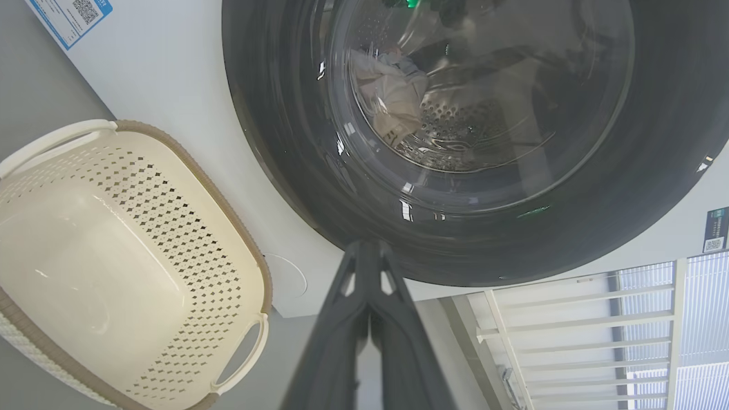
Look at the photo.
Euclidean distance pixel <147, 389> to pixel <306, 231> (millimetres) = 247
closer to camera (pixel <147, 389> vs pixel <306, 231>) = pixel <147, 389>
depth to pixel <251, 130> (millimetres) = 360
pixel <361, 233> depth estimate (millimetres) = 392
